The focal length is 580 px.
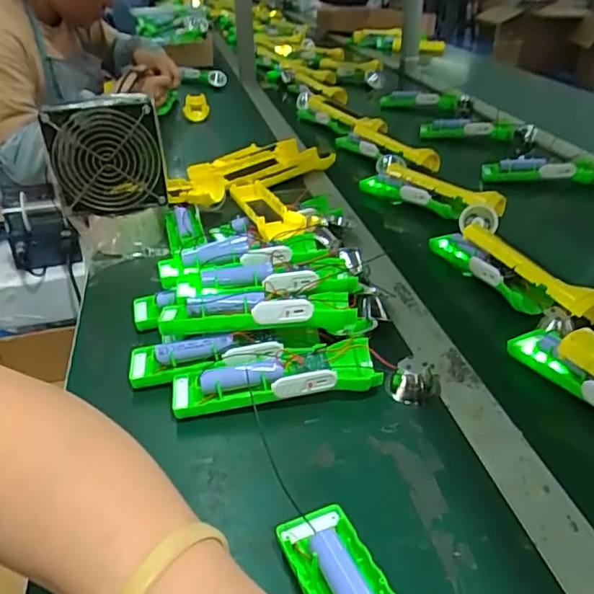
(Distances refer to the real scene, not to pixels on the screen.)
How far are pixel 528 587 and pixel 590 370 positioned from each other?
182mm

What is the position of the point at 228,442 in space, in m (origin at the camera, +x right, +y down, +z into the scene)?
(-0.052, 0.110, 0.435)

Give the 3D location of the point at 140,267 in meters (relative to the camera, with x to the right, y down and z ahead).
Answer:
(-0.181, -0.034, 0.670)

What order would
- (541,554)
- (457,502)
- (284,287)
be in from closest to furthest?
(541,554) < (457,502) < (284,287)

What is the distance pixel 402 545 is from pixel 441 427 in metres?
0.109

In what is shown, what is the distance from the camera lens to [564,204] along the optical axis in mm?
858

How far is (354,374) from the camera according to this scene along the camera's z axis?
45.5 centimetres

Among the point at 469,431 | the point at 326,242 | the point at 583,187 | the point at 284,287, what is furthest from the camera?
the point at 583,187

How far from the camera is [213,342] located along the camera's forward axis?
48.1 cm

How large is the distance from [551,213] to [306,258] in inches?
19.18

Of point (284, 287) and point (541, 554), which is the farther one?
point (284, 287)

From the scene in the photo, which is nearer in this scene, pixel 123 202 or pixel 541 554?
pixel 541 554

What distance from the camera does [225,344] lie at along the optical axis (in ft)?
1.583

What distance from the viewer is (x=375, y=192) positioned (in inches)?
32.70

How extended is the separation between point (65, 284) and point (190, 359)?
0.608 meters

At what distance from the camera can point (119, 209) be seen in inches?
26.87

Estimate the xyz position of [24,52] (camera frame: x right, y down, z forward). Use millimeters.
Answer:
(-499, -446, 1056)

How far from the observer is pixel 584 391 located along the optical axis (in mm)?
444

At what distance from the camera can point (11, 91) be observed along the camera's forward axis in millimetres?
1041

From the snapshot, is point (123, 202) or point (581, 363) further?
point (123, 202)

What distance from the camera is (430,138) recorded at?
1.056m

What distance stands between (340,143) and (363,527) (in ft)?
2.545

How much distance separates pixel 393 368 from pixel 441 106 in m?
0.925
